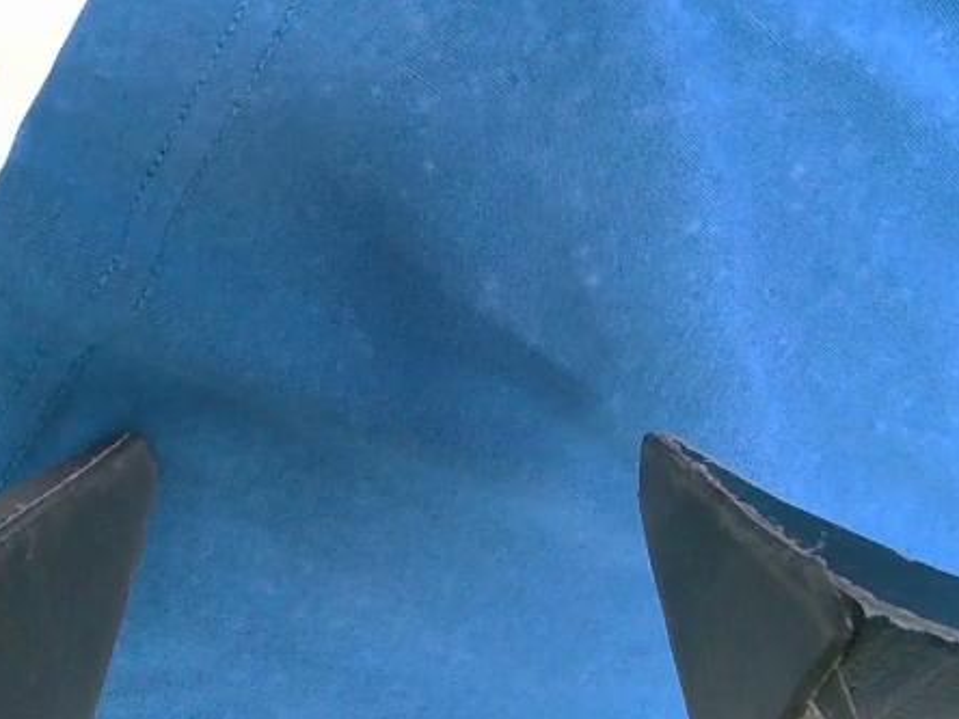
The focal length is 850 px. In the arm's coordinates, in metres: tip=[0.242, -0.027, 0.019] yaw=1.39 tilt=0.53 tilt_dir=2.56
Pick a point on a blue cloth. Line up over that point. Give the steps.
Blue cloth: at (482, 134)
Where the gripper would land: (378, 419)
Offset right in the picture: about 0.019 m
Offset up in the picture: about 0.052 m
Picture right, in the arm's axes = (cos(yaw), sin(yaw)) = (cos(1.39), sin(1.39)) = (0.180, 0.984)
Picture up, in the arm's axes = (-sin(yaw), cos(yaw)) = (-0.984, 0.180)
Move = offset right * picture right + offset up * picture up = 0.019 * (0.180, 0.984) + 0.052 * (-0.984, 0.180) = (-0.048, 0.028) m
Goal = tip + move = (0.242, -0.027) + (-0.048, 0.028) = (0.194, 0.001) m
Distance to move = sqrt((-0.048)^2 + 0.028^2) = 0.056 m
Lined up before moving (within 0.02 m)? 0.056 >= 0.02, so no
